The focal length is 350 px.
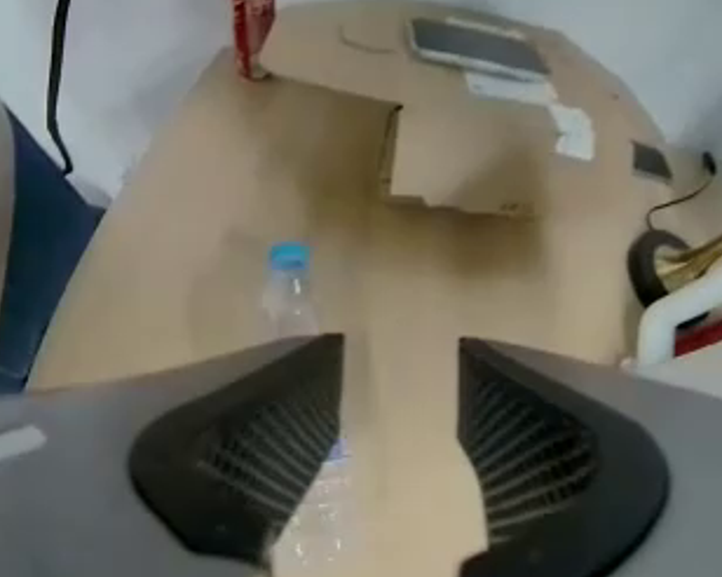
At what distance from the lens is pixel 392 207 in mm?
385

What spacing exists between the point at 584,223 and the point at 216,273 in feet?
1.453

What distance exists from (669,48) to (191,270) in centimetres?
70.1

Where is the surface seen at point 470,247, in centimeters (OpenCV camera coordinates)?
(11.9, -4.2, 37.8)

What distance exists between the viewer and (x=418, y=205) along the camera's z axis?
1.278 feet

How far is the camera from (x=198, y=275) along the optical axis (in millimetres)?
332

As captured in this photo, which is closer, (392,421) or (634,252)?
(392,421)

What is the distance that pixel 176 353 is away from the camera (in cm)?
30.5

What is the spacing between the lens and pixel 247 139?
0.394 meters

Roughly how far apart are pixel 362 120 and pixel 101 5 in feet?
1.559

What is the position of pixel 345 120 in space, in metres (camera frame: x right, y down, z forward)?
(-0.023, -0.215, 0.423)

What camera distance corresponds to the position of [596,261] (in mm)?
393

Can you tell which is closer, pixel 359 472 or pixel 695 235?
pixel 359 472

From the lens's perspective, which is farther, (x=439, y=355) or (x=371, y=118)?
(x=371, y=118)

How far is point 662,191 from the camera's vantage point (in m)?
0.465

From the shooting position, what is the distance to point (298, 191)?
377 millimetres

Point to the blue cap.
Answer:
[282,263]

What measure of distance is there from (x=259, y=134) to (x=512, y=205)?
1.003 feet
